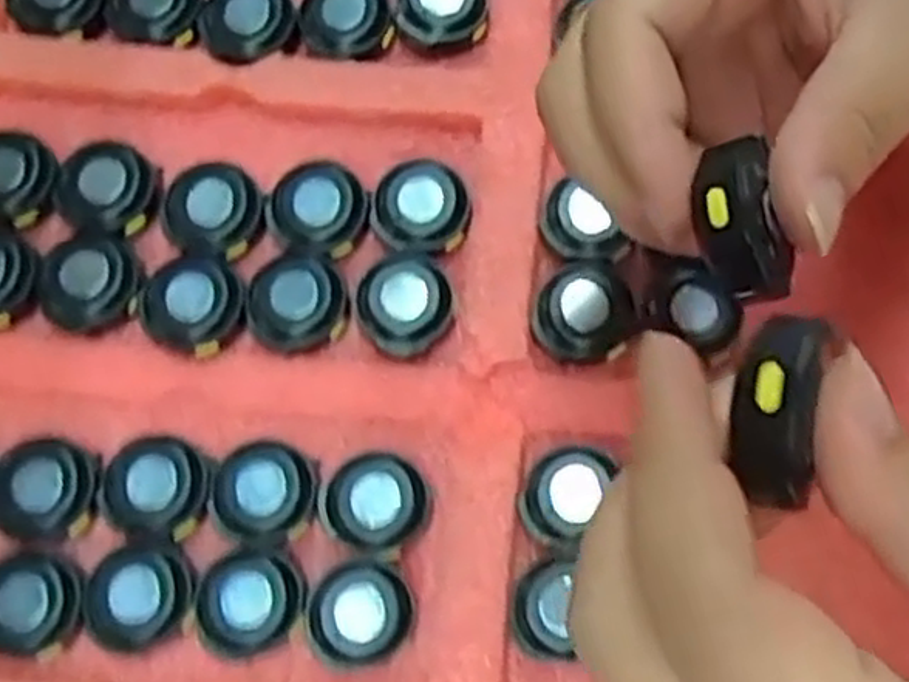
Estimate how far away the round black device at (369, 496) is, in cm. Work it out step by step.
Edge pixels: (323, 504), (428, 504)
True size ≈ 2.9 cm
Size in pixels = 428 - 323 = 105 px
Focal length ≈ 1020 px
Depth = focal length · true size / size in pixels = 1020 · 2.9 / 105 = 28.2 cm
